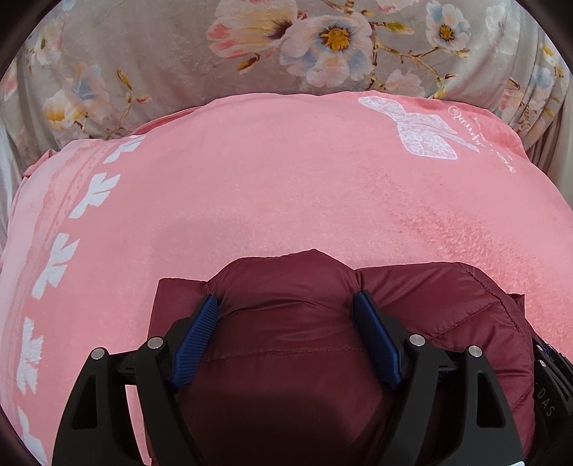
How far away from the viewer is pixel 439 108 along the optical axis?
402mm

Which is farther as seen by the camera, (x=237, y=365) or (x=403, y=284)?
(x=403, y=284)

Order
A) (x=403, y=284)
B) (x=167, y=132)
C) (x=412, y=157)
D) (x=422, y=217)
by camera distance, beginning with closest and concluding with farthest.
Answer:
(x=403, y=284)
(x=422, y=217)
(x=412, y=157)
(x=167, y=132)

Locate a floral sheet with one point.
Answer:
[143,54]

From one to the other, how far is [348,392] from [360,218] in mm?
152

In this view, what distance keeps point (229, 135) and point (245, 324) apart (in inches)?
11.88

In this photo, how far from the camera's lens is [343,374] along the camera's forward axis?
80 mm

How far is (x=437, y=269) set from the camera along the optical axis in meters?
0.11

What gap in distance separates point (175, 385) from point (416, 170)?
1.001ft

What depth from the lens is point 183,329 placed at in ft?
0.26

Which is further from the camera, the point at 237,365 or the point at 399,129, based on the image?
the point at 399,129

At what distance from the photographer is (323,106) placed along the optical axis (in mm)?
365

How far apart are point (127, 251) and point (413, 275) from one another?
10.06 inches

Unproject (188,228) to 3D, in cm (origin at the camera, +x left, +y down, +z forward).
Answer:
(9.8, -1.2, 20.4)

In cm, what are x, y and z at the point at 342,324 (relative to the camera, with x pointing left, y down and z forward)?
(-2.7, 4.1, 10.1)

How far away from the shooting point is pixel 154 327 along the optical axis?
0.335ft

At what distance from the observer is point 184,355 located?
2.74 inches

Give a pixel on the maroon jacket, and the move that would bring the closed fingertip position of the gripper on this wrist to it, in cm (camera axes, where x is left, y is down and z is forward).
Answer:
[430, 305], offset (-7.9, 0.1, -3.0)

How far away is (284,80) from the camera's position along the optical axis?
0.40 meters
